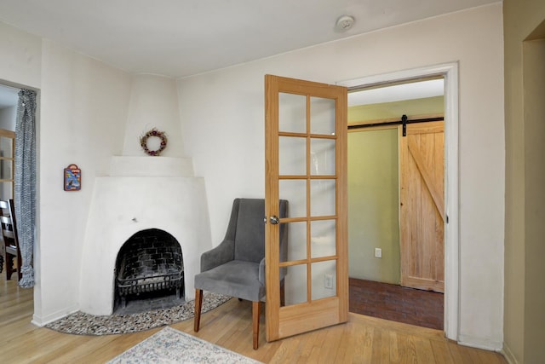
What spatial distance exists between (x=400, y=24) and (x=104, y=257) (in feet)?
10.7

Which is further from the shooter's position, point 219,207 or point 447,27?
point 219,207

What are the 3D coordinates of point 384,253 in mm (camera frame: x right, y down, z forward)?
(1499, 958, 3418)

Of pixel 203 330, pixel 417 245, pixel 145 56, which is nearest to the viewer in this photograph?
pixel 203 330

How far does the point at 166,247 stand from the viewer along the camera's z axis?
2826 millimetres

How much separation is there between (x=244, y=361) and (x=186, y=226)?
1.36m

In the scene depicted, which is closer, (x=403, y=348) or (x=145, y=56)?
(x=403, y=348)

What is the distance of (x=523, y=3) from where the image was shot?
151 cm

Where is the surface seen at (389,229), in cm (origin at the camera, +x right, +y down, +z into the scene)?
(156, 64, 340)

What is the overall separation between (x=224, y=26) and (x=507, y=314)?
2932 mm

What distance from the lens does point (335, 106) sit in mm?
2172

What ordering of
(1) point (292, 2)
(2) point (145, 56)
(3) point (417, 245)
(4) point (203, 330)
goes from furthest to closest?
(3) point (417, 245) → (2) point (145, 56) → (4) point (203, 330) → (1) point (292, 2)

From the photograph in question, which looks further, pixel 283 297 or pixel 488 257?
pixel 283 297

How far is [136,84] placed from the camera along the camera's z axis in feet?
9.36

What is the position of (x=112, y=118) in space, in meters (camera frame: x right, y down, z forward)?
(-1.68, -0.67, 2.69)

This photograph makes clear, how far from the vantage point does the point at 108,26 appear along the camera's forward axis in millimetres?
2033

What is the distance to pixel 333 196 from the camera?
2211 mm

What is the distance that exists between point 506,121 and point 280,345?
7.40ft

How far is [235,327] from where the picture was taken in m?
2.14

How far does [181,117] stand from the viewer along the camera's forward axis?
118 inches

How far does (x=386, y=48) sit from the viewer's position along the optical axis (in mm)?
2078

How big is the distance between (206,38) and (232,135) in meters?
0.92

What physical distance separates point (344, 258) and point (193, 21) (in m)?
2.25
